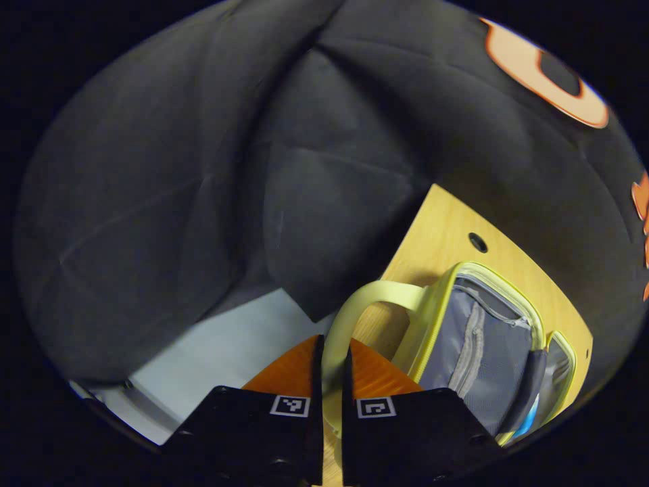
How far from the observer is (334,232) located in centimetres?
61.0

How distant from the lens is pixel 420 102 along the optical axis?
348mm

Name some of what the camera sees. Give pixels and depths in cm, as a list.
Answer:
- pale floor [220,345]: 68.9 cm

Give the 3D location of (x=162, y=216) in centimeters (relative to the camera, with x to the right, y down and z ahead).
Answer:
(-33.4, -6.5, 35.2)

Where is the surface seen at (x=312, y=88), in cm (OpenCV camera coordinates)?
(-3.4, -41.4, 38.4)

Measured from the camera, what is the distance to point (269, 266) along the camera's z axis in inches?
28.03

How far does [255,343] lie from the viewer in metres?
0.729

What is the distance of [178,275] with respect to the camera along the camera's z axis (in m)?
0.475

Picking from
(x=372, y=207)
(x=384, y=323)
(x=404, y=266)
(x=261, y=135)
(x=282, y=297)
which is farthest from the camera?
(x=282, y=297)

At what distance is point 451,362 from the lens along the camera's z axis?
0.588 feet

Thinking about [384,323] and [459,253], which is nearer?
[384,323]

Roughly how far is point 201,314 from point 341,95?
86.9 centimetres

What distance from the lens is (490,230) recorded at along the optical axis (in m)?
0.426

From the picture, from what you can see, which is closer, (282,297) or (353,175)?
(353,175)

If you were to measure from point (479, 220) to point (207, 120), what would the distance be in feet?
2.156

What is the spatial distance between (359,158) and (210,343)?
89.1 cm

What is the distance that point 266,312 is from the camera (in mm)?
815

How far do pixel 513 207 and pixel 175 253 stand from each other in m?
0.835
